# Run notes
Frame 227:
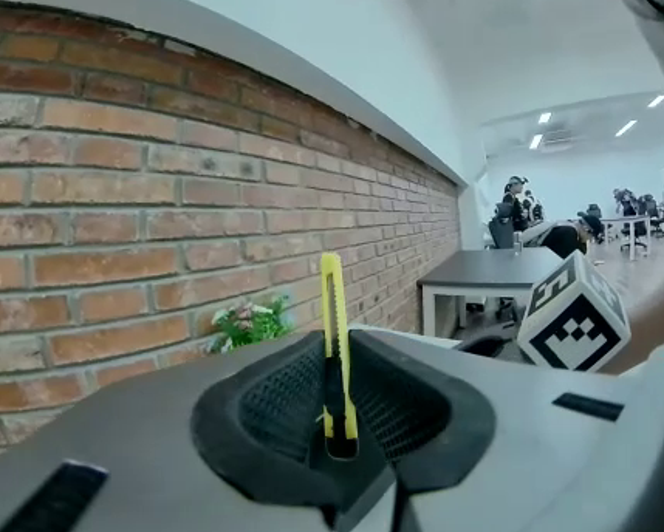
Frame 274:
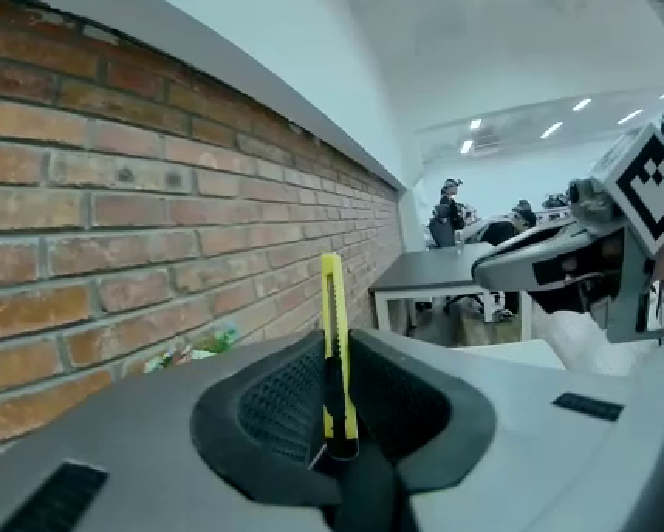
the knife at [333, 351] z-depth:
114 mm.
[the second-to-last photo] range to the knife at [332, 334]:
121 mm.
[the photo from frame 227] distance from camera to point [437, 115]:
1231 mm.
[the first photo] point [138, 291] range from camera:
336 mm.
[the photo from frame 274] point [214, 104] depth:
424 mm.
